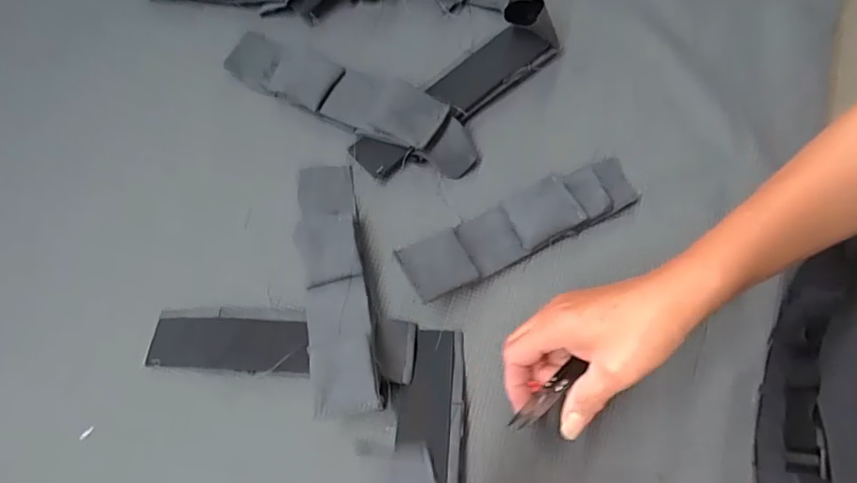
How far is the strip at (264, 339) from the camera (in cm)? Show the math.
Opposite edges: (153, 332), (414, 350)
Real size ≈ 19.5 cm
Size in pixels = √((414 − 153)² + (350 − 332)²) = 262 px
Focal length ≈ 530 px
Depth = focal length × real size / size in pixels = 530 × 19.5 / 262 = 39.4 cm
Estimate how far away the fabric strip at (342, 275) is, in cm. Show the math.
Opposite edges: (317, 165), (352, 416)
Real size ≈ 18.8 cm
Size in pixels = √((352 − 317)² + (416 − 165)²) = 253 px
Depth = focal length × real size / size in pixels = 530 × 18.8 / 253 = 39.4 cm
